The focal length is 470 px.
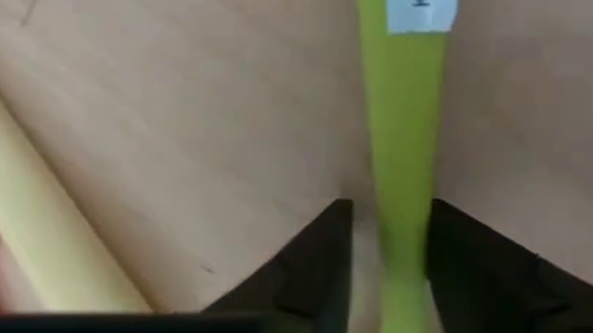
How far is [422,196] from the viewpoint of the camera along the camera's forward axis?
0.086 metres

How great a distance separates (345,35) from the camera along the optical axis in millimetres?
79

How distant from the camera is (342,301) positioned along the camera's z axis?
0.080 meters

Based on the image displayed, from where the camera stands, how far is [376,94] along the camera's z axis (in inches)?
3.14

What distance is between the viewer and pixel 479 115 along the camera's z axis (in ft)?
0.273

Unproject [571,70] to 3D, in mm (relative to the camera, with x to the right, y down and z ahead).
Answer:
(50, -17, 80)

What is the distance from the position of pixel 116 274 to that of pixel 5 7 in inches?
2.36

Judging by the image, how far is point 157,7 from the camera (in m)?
0.086

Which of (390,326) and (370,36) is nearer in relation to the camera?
(370,36)

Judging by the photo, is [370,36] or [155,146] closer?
[370,36]

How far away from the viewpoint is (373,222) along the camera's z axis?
96 mm

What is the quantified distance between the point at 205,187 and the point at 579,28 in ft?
0.257

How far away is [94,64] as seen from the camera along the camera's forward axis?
92 millimetres

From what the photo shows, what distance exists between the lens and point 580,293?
0.198 feet

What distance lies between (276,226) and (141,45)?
0.045 metres

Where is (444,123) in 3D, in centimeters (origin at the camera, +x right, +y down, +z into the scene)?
(2.7, -0.8, 8.4)

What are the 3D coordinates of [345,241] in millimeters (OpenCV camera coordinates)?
(9, 13, 84)

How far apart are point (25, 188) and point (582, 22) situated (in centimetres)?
11.6
